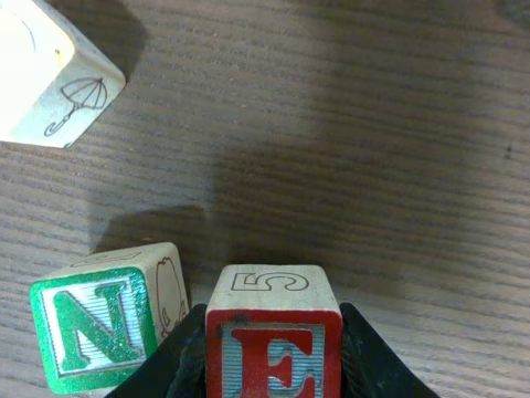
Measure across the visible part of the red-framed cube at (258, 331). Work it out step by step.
Real size ~ 2.8 cm
Edges: (207, 331), (341, 331)
Size in the image = 341 - 207 = 134 px
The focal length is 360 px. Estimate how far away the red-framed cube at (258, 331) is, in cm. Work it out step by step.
Distance = focal length * real size / size in the image = 360 * 2.8 / 134 = 7.5 cm
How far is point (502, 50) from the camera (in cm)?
10.8
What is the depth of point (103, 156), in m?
0.11
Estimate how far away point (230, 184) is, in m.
0.11
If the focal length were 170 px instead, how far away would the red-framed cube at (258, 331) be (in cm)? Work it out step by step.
Distance = focal length * real size / size in the image = 170 * 2.8 / 134 = 3.6 cm
